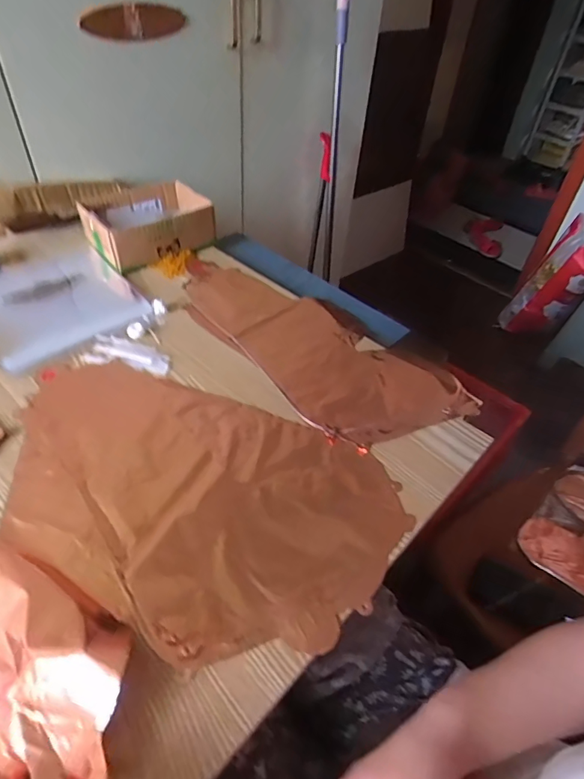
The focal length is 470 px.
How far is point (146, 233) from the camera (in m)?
0.76
